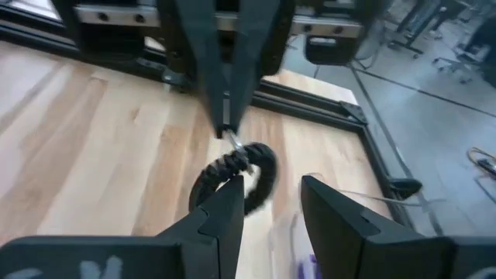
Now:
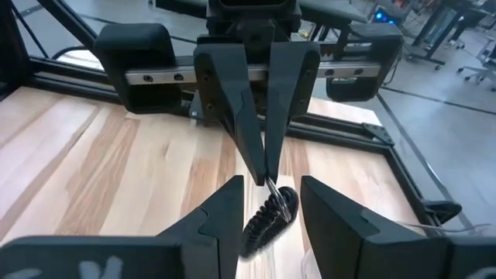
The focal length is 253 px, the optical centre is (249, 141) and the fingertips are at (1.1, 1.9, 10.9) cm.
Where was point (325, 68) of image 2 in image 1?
[303, 23]
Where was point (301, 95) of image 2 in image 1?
[274, 50]
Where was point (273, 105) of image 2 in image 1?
[240, 53]
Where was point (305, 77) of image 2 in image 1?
[279, 28]
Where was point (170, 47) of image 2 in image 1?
out of view
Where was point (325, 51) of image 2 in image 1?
[303, 3]
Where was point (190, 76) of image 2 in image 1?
[152, 19]
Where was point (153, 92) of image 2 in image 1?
[114, 36]
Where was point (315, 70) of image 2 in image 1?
[290, 18]
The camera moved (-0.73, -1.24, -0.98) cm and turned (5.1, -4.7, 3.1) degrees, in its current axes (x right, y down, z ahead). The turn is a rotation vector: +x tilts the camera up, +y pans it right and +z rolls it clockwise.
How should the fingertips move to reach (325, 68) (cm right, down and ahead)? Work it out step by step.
In image 1: (303, 23)
Lens distortion: small
Without the rotation = (303, 23) rotated by (-5.1, 4.7, -3.1) degrees = (317, 44)
Parallax in y = 44 − 68 = -24 px
Pixels from centre = 44 − 141 = -97 px
Depth = (focal length × move down − pixels from centre × move ahead) / parallax = (253 × (-1.24) − (-97) × (-0.98)) / (-24) = (-313.72 − 95.06) / (-24) = -408.78 / (-24) = 17.0 cm
Right of the camera = (x − centre x) × depth / focal length = (325 − 249) × 17.0 / 253 = 5.1 cm
Down from the camera = (y − centre y) × depth / focal length = (68 − 141) × 17.0 / 253 = -4.9 cm
From the fingertips = (right, down, depth) − fingertips = (5.1, -4.9, 17.0) − (1.1, 1.9, 10.9) = (4.0, -6.8, 6.1) cm
Is that point where the fingertips would close? no
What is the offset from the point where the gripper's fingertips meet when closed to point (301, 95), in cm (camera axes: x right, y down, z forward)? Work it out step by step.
In image 1: (274, 50)
Lens distortion: small
Without the rotation = (274, 50) rotated by (-5.1, 4.7, -3.1) degrees = (290, 72)
Parallax in y = 72 − 95 = -23 px
Pixels from centre = 72 − 141 = -69 px
Depth = (focal length × move down − pixels from centre × move ahead) / parallax = (253 × (-1.24) − (-69) × (-0.98)) / (-23) = (-313.72 − 67.62) / (-23) = -381.34 / (-23) = 16.6 cm
Right of the camera = (x − centre x) × depth / focal length = (301 − 249) × 16.6 / 253 = 3.4 cm
Down from the camera = (y − centre y) × depth / focal length = (95 − 141) × 16.6 / 253 = -3.0 cm
From the fingertips = (right, down, depth) − fingertips = (3.4, -3.0, 16.6) − (1.1, 1.9, 10.9) = (2.3, -4.9, 5.7) cm
Is that point where the fingertips would close? no
